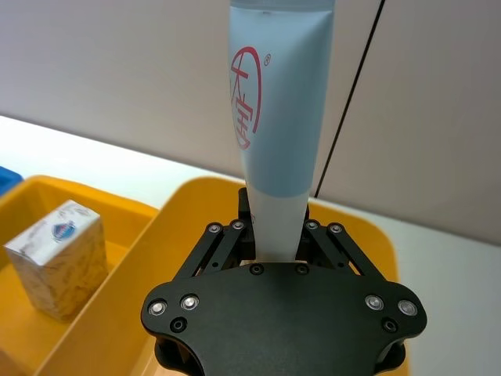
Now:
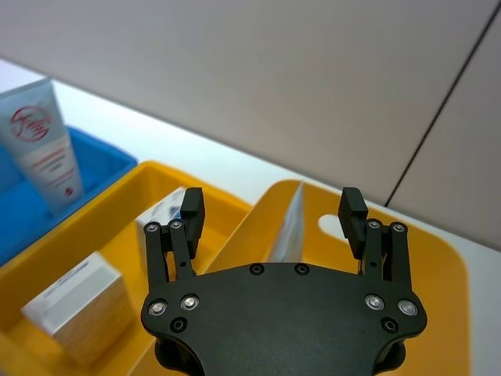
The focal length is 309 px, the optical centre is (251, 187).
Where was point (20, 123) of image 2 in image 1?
out of view
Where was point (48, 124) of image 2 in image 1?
out of view
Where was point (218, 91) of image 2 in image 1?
[122, 92]
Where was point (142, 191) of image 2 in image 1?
[31, 210]
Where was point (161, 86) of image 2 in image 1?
[57, 91]
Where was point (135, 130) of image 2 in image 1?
[30, 143]
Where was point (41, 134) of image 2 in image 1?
out of view
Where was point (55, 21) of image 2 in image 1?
out of view
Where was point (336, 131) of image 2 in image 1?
hidden
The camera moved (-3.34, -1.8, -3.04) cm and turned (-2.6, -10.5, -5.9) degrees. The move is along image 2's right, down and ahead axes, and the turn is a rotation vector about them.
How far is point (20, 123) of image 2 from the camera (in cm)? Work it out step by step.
Same point in image 1: out of view, so can't triangulate
Estimated depth ≈ 31.1 cm
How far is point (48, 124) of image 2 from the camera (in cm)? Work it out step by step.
Same point in image 1: out of view, so can't triangulate
Estimated depth ≈ 33.5 cm
